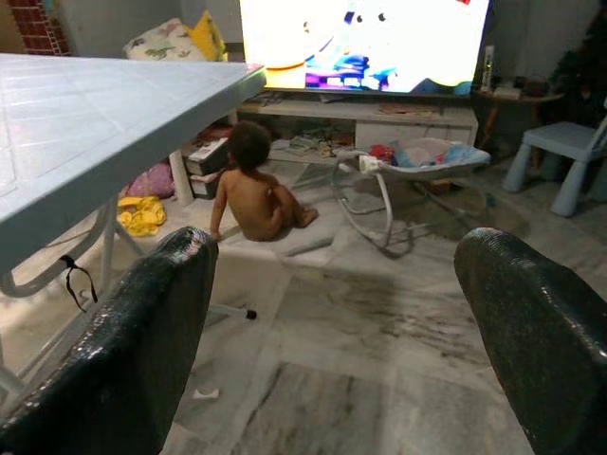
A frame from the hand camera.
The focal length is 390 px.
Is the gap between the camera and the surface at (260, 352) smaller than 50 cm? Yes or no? No
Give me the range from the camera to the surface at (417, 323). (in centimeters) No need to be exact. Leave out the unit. 114
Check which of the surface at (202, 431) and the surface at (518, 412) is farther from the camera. surface at (202, 431)
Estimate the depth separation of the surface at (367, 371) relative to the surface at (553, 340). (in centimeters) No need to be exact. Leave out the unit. 94
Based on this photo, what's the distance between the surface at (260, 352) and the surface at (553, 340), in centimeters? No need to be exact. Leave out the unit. 107
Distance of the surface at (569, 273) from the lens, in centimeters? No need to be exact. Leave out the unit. 7
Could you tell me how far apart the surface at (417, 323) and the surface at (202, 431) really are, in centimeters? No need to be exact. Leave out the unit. 65
